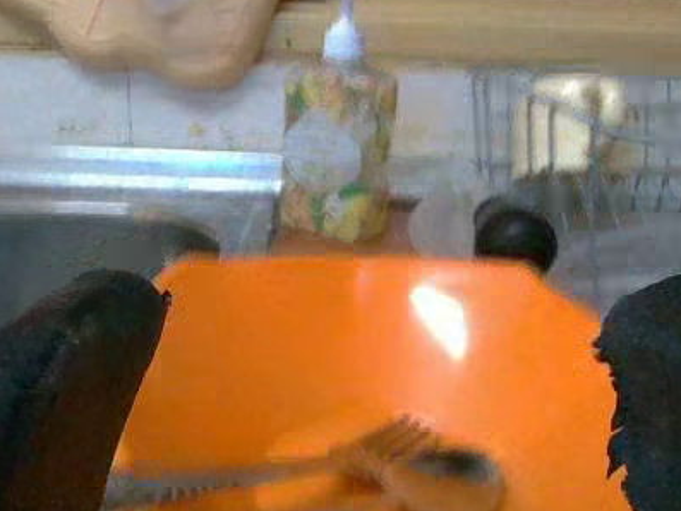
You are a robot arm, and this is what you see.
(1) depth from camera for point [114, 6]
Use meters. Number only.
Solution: 0.563
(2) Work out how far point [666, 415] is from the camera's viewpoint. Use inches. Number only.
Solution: 3.3
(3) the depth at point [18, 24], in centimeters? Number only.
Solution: 59.1
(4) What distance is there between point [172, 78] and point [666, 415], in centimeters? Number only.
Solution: 56.1
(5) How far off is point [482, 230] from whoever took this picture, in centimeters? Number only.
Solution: 40.7
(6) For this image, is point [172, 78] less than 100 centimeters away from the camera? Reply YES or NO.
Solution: YES
